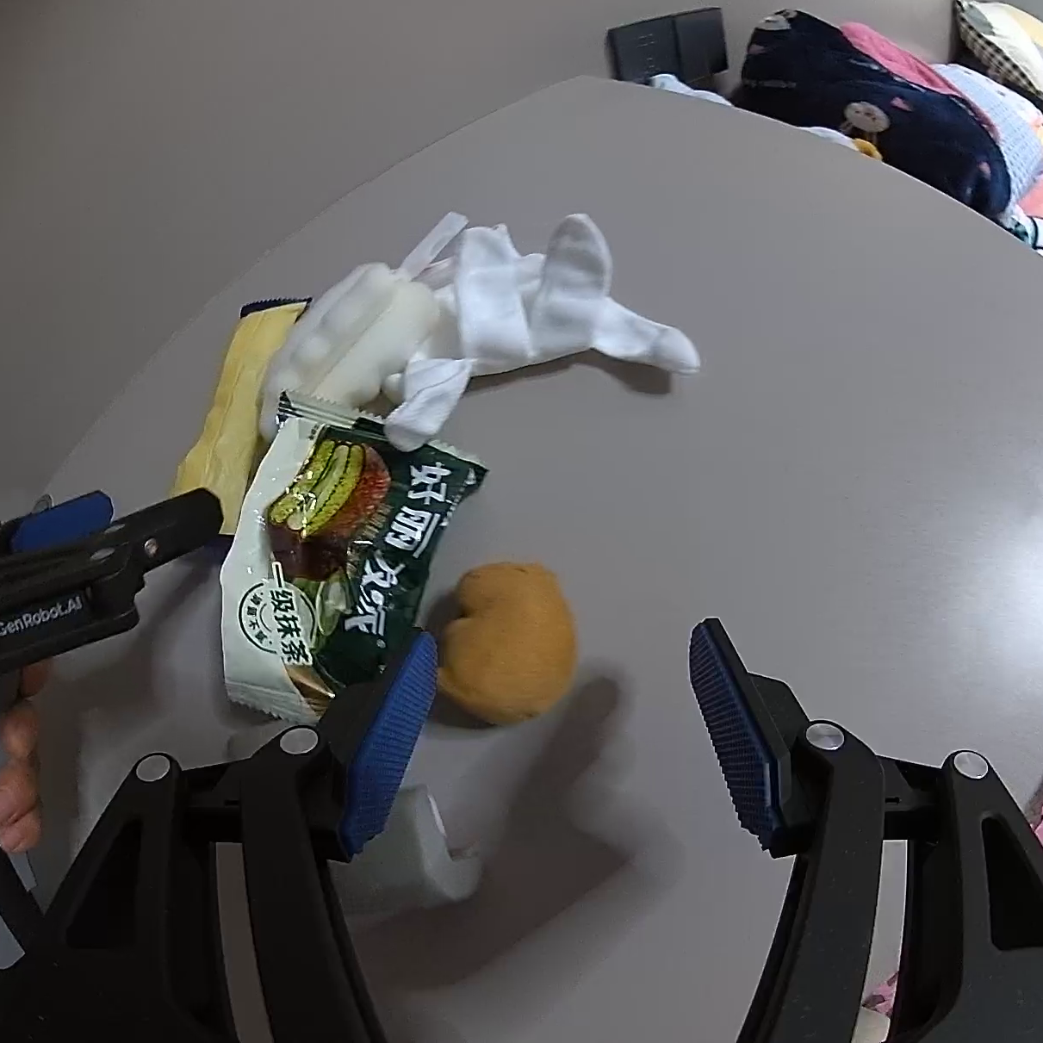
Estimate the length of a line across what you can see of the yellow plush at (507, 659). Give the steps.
True size ≈ 4.3 cm
Opposite edges: (503, 722), (514, 562)
Size in the image = sqrt((514 - 503)^2 + (722 - 562)^2) = 160 px
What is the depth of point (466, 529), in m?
0.18
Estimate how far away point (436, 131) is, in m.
0.33
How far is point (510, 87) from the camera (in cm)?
33.8
